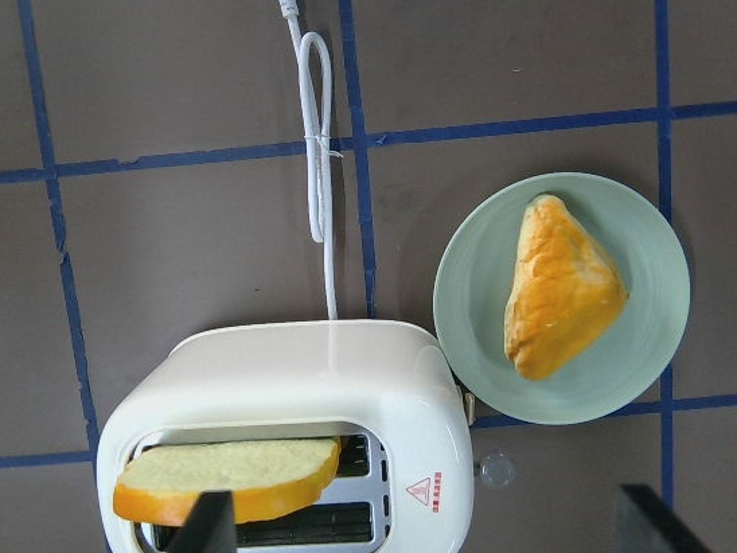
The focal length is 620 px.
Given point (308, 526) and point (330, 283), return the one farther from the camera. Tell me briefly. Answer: Point (330, 283) is further away.
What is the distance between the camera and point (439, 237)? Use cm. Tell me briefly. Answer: Maybe 49.9 centimetres.
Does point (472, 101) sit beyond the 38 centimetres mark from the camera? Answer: yep
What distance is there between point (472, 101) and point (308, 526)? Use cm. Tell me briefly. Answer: 32.7 centimetres or so.
